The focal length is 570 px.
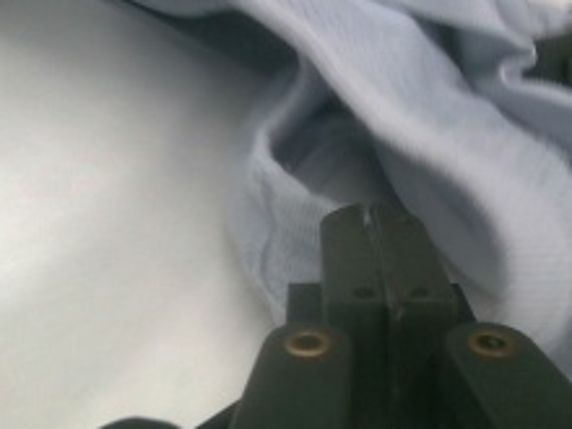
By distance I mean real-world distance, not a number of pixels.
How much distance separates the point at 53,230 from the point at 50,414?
0.154ft

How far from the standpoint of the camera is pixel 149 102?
18.1 cm

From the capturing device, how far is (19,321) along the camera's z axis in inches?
5.38

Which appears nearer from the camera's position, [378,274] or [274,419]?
[274,419]

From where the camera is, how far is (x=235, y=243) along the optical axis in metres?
0.163

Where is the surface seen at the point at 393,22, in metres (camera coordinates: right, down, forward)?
(0.035, -0.062, 0.180)

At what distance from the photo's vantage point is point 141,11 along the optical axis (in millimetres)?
197

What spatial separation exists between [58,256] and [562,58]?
18.0 centimetres

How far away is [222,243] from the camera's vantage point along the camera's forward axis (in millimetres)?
166

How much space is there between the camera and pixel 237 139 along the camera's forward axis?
7.24 inches

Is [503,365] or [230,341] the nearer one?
[503,365]

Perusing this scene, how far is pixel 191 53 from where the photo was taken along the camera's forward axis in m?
0.198

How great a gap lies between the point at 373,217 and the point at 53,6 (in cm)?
13.9

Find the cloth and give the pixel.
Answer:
(438, 152)

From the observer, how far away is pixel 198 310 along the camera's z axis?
6.02 inches

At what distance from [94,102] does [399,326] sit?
13.1 cm

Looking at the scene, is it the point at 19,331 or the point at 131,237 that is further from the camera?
the point at 131,237

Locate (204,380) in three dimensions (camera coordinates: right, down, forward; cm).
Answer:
(-2.1, 4.2, 14.4)
